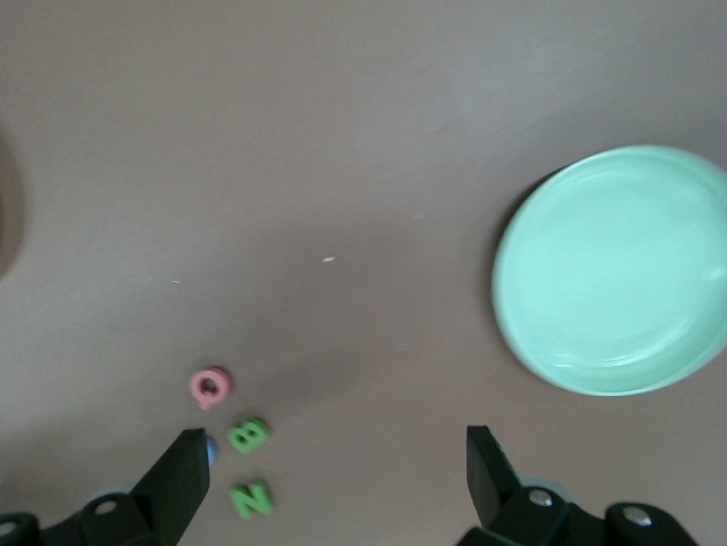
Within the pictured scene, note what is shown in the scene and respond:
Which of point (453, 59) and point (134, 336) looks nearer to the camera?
point (453, 59)

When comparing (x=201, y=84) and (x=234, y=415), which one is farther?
(x=234, y=415)

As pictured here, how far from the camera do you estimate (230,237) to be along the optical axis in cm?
37.0

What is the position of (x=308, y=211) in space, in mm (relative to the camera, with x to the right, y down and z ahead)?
(-48, -53, 363)

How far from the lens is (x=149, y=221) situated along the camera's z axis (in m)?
0.369

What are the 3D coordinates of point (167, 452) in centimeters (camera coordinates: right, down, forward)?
(-5.9, 5.2, 12.9)

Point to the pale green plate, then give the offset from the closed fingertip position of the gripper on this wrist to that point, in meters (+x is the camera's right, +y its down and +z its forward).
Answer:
(618, 267), offset (0.220, -0.065, 0.197)

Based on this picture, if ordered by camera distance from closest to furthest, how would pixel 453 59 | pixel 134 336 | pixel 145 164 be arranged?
1. pixel 453 59
2. pixel 145 164
3. pixel 134 336

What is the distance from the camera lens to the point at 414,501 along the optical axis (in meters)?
0.416

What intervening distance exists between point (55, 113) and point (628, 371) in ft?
1.714

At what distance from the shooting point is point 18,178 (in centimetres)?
36.6

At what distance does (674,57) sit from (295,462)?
1.511 feet

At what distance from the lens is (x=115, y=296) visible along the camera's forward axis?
38.4 centimetres

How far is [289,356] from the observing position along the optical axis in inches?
15.36

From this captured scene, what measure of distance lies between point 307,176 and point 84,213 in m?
0.193

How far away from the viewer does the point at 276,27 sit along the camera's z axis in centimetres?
33.5

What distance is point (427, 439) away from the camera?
1.320ft

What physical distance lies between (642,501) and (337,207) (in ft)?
1.279
